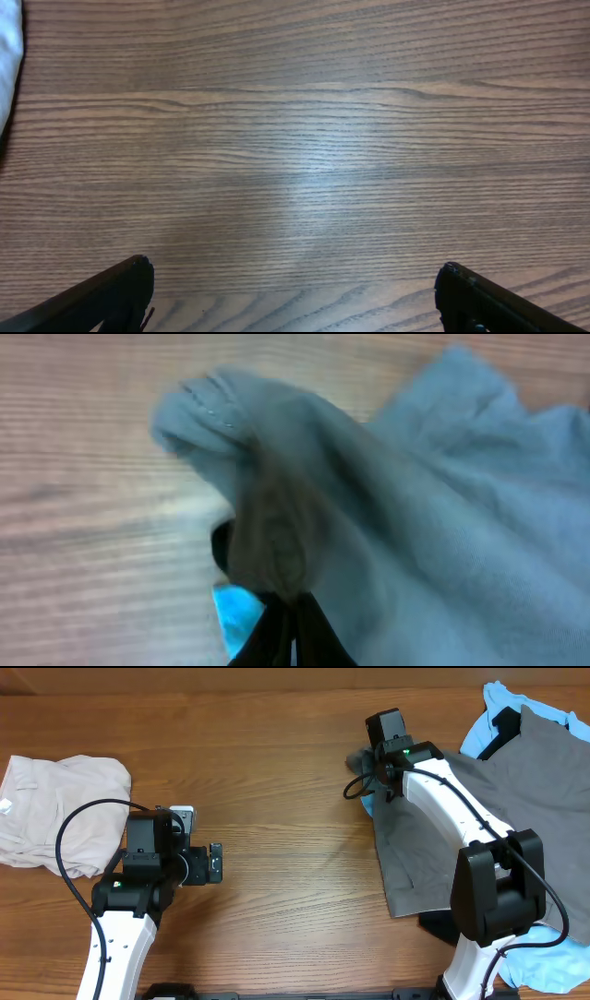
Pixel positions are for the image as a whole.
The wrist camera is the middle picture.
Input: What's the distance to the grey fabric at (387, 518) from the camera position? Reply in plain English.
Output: 7.1in, roughly.
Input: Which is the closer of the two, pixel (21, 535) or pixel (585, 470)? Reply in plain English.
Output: Pixel (21, 535) sits closer.
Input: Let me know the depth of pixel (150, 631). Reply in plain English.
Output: It's about 6.7in away.
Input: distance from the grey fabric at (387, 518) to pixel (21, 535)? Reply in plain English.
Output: Roughly 8.2in.
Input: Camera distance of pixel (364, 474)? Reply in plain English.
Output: The depth is 7.0in.
